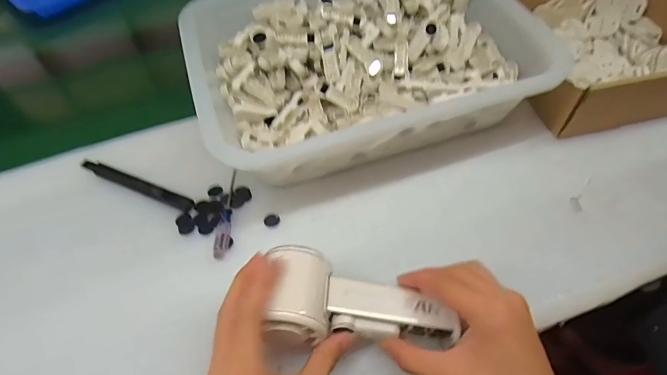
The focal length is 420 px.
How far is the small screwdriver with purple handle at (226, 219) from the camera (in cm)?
40.4
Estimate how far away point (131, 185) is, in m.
0.42
